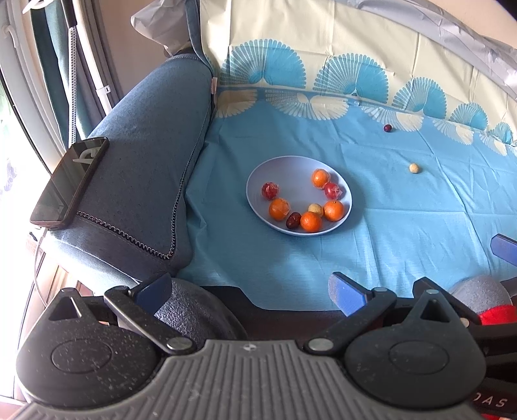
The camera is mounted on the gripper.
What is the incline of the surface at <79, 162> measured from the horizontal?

5°

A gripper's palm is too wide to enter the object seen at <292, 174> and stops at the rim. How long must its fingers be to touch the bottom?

0.8 inches

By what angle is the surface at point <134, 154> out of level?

37°

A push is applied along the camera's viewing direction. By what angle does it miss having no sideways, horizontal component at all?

39°

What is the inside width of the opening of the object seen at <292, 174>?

7.1 inches

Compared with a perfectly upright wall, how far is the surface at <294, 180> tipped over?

83°

